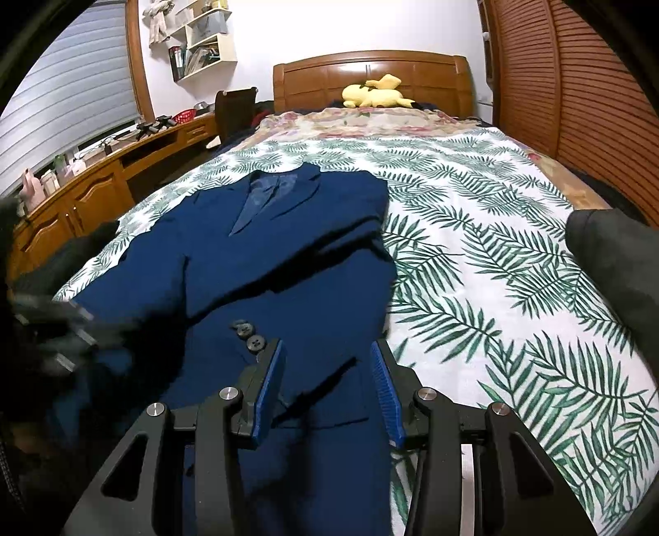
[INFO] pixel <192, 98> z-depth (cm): 165.4
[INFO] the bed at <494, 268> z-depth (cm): 22.3
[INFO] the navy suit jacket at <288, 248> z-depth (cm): 23.5
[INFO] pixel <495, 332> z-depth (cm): 16.3
